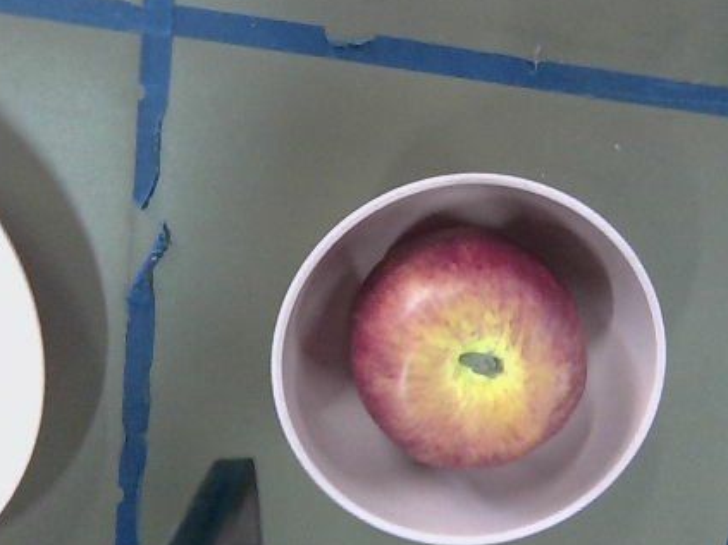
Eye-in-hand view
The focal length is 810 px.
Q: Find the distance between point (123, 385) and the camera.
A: 30.2 centimetres
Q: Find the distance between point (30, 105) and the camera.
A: 28.0 centimetres
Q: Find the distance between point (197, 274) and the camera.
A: 29.2 centimetres
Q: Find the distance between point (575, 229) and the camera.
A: 24.1 centimetres
